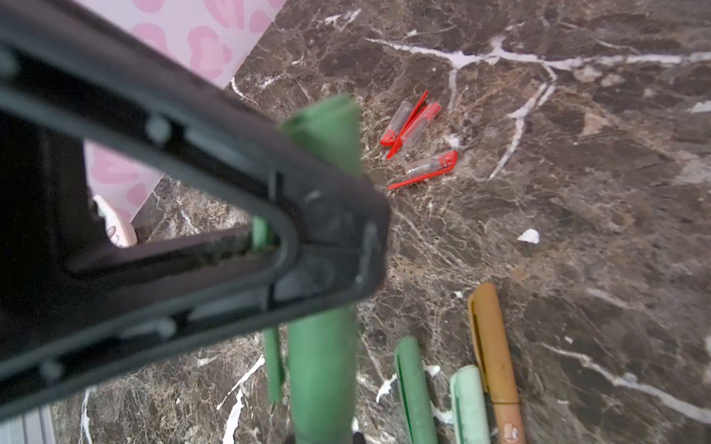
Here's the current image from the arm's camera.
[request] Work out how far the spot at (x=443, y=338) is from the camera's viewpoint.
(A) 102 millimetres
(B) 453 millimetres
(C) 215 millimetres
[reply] C
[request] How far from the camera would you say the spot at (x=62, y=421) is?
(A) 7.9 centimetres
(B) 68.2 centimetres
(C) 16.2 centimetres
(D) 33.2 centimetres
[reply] D
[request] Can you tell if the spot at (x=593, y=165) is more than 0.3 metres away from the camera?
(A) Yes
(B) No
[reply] B
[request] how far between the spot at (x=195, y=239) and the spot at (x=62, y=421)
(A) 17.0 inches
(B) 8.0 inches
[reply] A
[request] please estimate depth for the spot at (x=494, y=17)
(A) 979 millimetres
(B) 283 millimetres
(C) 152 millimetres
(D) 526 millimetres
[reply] B
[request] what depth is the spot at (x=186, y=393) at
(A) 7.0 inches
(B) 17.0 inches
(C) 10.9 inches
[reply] C
